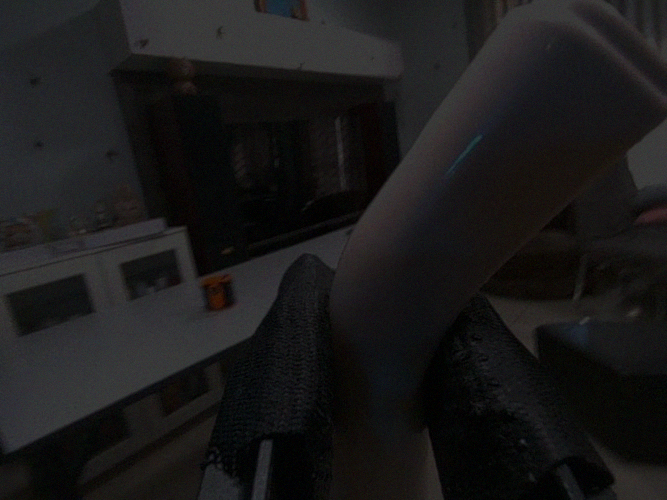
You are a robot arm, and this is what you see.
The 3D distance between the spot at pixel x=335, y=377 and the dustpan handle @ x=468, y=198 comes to 0.04 meters.
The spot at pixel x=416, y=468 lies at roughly 0.08 meters from the camera.
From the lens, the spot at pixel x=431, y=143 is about 0.06 meters away.
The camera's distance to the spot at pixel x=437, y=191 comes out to 0.06 meters.
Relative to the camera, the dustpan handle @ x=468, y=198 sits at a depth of 0.06 meters.
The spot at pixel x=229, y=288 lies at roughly 1.01 meters from the camera.
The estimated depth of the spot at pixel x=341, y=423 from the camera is 0.08 meters.
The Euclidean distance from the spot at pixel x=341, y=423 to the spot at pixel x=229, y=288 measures 0.97 meters.
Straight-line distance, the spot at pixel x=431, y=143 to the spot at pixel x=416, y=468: 0.06 meters.
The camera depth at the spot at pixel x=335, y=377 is 0.07 meters.
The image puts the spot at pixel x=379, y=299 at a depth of 0.07 meters.
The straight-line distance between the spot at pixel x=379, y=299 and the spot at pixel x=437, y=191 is 0.02 meters.
